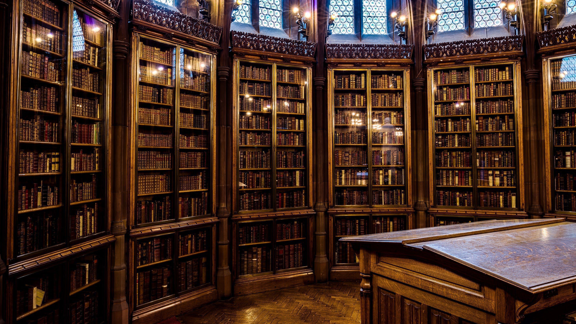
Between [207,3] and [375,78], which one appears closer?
[207,3]

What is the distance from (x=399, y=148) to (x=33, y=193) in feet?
16.2

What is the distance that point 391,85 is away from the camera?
6.18 meters

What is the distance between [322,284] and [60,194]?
3755 millimetres

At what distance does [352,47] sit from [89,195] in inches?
167

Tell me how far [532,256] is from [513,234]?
607mm

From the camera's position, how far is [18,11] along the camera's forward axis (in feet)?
9.89

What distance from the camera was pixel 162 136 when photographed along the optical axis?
468 cm

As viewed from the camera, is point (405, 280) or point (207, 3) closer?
point (405, 280)

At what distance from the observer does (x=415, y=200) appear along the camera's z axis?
6119 mm

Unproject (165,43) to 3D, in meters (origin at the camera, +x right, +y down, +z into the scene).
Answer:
(-1.51, -1.46, 4.66)

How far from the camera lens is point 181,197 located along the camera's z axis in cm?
495

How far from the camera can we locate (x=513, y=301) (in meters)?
2.03

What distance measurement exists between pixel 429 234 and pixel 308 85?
11.6ft

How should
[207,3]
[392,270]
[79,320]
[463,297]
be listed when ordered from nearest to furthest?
[463,297] → [392,270] → [79,320] → [207,3]

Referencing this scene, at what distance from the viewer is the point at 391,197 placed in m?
6.17

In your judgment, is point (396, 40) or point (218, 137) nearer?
point (218, 137)

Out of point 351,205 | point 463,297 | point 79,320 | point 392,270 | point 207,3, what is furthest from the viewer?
point 351,205

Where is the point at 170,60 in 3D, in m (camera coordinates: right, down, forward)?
(-1.47, -1.28, 4.75)

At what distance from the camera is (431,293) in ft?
8.11

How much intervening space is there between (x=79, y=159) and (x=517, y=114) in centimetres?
584

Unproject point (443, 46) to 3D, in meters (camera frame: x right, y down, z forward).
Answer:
(2.46, -1.82, 5.97)

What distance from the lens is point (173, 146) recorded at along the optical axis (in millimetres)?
4756
